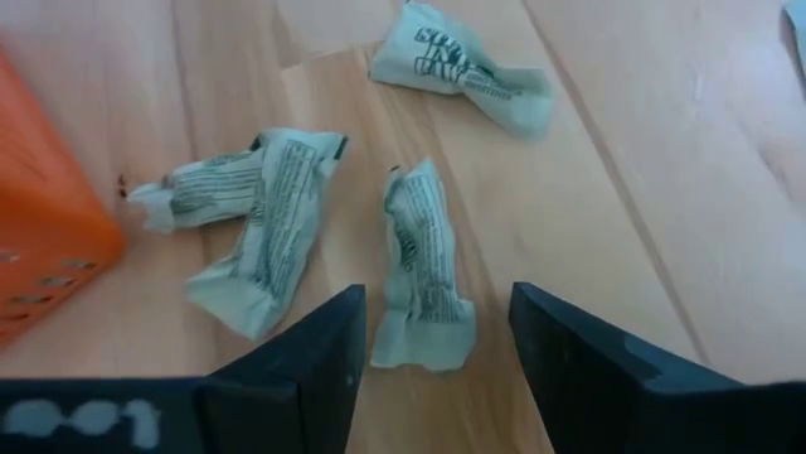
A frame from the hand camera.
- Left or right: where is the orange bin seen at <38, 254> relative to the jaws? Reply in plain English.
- Relative to my fingers, the orange bin seen at <38, 254> is on my left.
